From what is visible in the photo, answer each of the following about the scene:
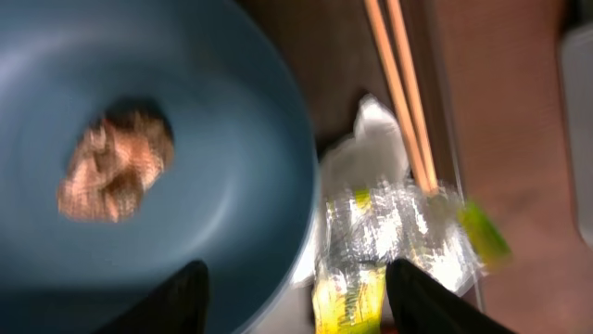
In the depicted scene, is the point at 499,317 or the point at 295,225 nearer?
the point at 295,225

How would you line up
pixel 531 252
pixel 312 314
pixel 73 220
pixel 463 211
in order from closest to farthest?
pixel 463 211, pixel 73 220, pixel 312 314, pixel 531 252

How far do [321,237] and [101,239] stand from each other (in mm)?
134

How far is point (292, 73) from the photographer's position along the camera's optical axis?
7.19 inches

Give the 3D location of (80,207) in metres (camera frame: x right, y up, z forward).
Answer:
(-0.110, -0.020, 0.150)

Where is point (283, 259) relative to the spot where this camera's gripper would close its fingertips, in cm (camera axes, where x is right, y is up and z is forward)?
(-0.7, -1.5, 6.6)

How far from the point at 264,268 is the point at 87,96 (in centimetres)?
13.7

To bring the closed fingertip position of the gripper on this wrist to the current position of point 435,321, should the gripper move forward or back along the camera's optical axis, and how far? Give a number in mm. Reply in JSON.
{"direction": "back", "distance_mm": 32}

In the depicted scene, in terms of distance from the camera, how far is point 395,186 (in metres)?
0.189

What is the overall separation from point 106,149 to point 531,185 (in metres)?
0.286

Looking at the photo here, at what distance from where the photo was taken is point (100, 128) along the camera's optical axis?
0.151 m

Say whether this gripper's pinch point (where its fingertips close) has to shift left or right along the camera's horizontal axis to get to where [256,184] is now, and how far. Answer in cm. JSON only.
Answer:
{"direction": "left", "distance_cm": 2.5}

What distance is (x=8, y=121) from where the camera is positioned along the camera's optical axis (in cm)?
15.8

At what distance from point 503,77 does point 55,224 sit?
0.304 m

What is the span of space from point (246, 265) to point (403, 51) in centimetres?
16.3

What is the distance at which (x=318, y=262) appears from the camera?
0.182 meters

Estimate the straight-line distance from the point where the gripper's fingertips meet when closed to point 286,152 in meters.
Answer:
0.083

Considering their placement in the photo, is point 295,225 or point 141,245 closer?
point 295,225

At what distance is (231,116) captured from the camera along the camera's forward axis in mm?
179

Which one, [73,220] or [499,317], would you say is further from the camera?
[499,317]

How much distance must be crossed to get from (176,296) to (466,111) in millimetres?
211

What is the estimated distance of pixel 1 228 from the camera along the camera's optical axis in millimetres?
171

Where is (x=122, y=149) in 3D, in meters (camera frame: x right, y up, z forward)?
(-0.090, 0.009, 0.152)

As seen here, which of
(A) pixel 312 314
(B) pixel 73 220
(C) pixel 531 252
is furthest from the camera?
(C) pixel 531 252

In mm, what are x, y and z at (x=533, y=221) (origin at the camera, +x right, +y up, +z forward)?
(184, -42, 233)

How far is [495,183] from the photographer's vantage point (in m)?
0.221

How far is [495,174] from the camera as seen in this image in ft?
0.722
